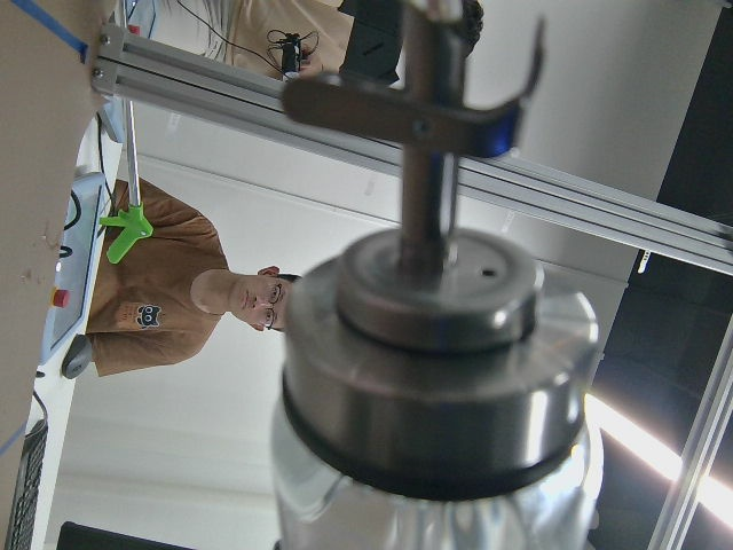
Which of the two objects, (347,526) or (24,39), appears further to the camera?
(24,39)

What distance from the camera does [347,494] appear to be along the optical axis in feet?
0.654

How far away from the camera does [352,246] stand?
214 mm

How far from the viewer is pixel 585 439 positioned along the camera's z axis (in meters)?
0.211

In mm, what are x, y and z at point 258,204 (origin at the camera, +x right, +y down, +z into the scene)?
(-512, -321, 2473)

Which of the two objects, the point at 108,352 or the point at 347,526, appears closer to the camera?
the point at 347,526

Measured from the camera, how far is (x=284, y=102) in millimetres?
197

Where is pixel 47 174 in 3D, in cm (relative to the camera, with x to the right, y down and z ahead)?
(-29.2, -9.0, 48.2)

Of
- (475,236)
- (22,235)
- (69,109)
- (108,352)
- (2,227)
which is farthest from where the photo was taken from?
(108,352)

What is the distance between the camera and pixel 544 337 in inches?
7.81

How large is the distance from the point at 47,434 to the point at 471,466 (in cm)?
109.0

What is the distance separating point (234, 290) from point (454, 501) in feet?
4.718

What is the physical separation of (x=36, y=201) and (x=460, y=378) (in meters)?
0.451

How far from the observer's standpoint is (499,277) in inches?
7.74

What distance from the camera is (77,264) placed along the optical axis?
0.921m

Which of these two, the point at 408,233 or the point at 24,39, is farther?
the point at 24,39

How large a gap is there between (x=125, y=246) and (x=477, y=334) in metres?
1.045

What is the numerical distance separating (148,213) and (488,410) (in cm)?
148.4

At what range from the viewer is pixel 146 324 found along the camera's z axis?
4.930 ft

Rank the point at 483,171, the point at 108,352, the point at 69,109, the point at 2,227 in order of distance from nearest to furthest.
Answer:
the point at 2,227 → the point at 69,109 → the point at 483,171 → the point at 108,352

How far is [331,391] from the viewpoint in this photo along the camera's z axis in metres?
0.182

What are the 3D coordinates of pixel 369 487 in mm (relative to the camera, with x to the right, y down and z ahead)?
(1, 75, 186)

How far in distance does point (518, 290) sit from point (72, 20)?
0.458 meters
